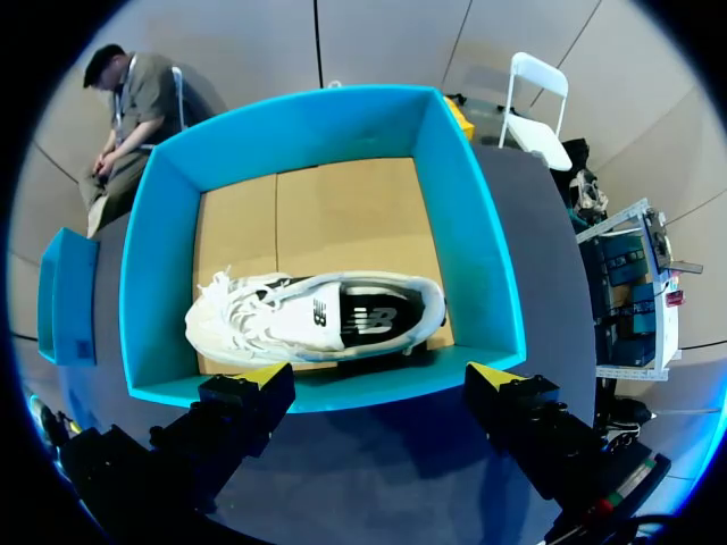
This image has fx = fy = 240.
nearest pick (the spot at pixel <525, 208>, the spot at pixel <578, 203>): the spot at pixel <525, 208>
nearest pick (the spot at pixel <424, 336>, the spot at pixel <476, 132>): the spot at pixel <424, 336>
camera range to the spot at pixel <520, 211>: 14 inches
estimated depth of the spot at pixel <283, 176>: 12 inches
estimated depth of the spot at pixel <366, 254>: 12 inches
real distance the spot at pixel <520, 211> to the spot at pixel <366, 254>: 11 inches
